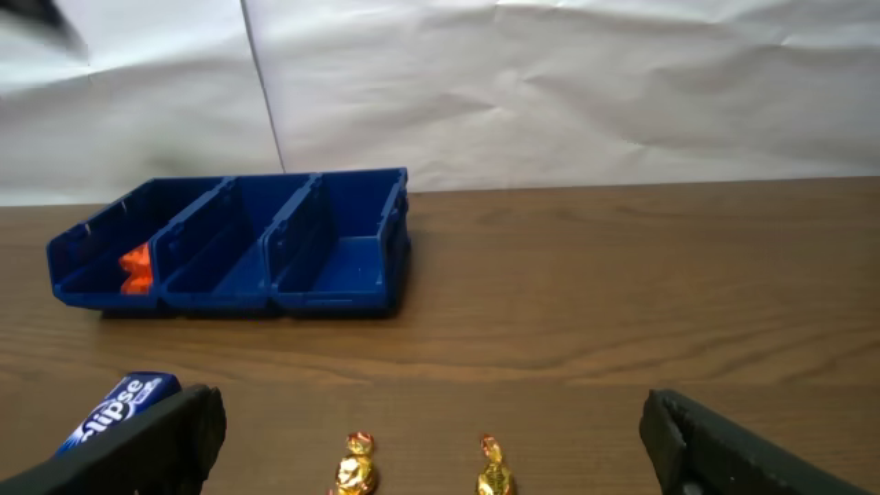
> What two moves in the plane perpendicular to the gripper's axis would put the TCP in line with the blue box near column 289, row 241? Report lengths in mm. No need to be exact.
131 millimeters to the left and 99 millimeters down.
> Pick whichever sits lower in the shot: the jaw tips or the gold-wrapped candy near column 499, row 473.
The gold-wrapped candy near column 499, row 473.
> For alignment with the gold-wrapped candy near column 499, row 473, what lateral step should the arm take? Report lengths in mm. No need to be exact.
31 millimeters to the right.
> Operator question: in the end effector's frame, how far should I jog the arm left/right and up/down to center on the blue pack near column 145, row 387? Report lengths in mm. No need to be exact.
200 millimeters to the left and 148 millimeters down.
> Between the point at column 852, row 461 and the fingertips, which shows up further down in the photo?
The point at column 852, row 461.
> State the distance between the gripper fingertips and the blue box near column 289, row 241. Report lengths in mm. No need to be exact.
Approx. 310 millimeters.
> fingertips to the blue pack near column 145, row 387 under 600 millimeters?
Yes.
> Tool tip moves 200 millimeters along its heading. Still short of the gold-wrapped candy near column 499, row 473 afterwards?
No.
